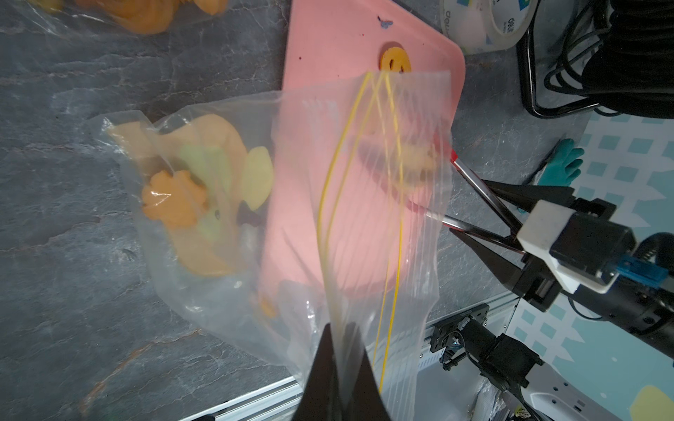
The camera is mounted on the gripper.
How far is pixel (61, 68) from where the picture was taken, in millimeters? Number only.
140

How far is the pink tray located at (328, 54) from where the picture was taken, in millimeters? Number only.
209

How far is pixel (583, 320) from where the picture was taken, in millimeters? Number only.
594

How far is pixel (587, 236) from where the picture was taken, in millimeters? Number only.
143

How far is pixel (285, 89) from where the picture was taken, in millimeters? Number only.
201

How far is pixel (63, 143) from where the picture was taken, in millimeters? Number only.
149

